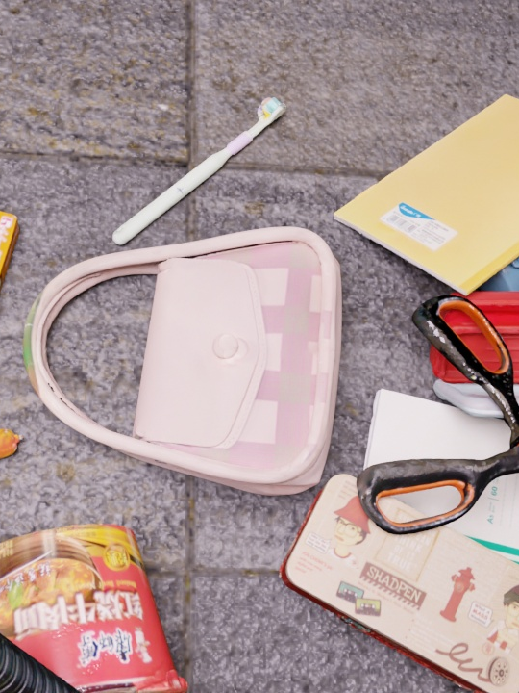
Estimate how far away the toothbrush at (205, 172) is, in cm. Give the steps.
Edges: (116, 244), (280, 100)
Actual size parallel to the image plane ~ 18.1 cm
Size in pixels = sqrt((280 - 116)**2 + (244 - 100)**2) = 218 px
Focal length ~ 880 px
Distance from the camera = focal length * actual size / size in pixels = 880 * 18.1 / 218 = 73.1 cm
